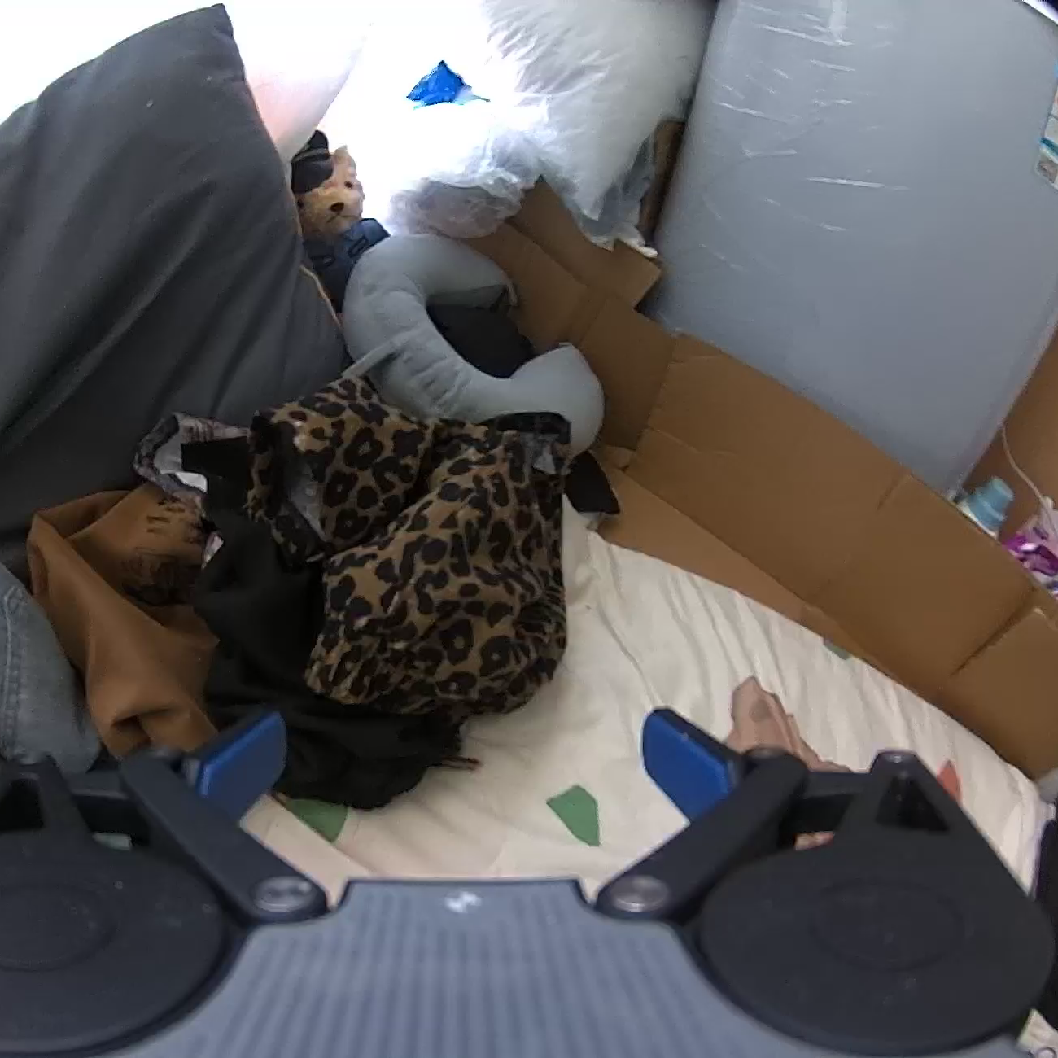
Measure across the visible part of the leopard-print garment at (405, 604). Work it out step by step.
Real span ≈ 19.7 cm
Opposite edges: (404, 711), (408, 418)
Apparent span = √((408 − 404)² + (711 − 418)²) = 293 px
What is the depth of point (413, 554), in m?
0.343
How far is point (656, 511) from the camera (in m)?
0.718
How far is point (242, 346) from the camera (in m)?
0.464
